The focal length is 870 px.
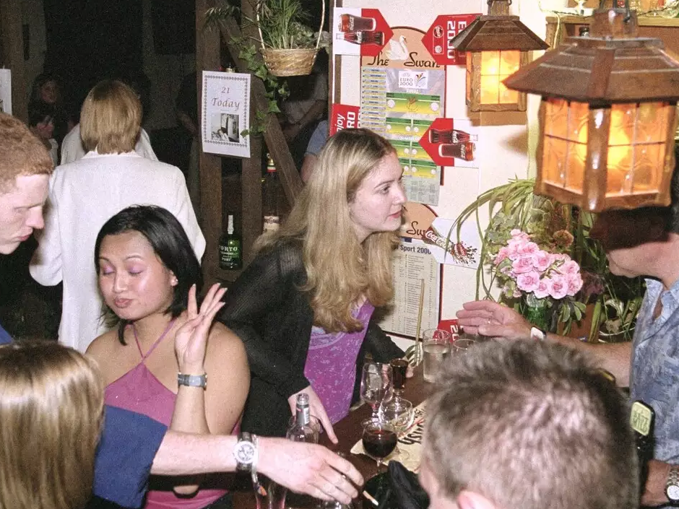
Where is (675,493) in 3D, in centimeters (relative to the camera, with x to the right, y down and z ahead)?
(88, 63, 241)

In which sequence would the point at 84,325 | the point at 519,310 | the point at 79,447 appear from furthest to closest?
1. the point at 84,325
2. the point at 519,310
3. the point at 79,447

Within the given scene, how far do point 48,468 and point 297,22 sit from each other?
322 cm

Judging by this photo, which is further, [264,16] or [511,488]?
[264,16]

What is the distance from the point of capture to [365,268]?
3436mm

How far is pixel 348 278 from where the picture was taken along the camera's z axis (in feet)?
10.8

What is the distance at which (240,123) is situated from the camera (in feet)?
16.1

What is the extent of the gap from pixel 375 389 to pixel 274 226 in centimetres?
215

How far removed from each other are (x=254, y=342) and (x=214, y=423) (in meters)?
0.52

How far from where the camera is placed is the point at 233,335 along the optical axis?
2.81 meters

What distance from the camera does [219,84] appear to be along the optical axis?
4.94 metres

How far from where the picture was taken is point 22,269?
6.14 metres

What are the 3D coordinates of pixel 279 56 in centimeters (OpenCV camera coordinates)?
(-31, -100, 438)

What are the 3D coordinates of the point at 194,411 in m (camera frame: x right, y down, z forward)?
(-0.43, 0.47, 2.55)

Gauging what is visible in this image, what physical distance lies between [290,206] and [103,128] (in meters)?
1.33

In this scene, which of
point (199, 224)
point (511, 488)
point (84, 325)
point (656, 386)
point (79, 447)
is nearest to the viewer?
point (511, 488)

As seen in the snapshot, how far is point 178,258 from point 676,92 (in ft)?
5.22

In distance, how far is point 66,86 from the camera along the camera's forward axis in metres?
7.20

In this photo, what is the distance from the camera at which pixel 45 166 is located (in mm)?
2561

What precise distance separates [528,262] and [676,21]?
1.68 metres

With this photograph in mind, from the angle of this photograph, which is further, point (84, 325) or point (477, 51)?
point (84, 325)

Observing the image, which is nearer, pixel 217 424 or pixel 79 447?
pixel 79 447

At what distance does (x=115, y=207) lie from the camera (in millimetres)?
4147
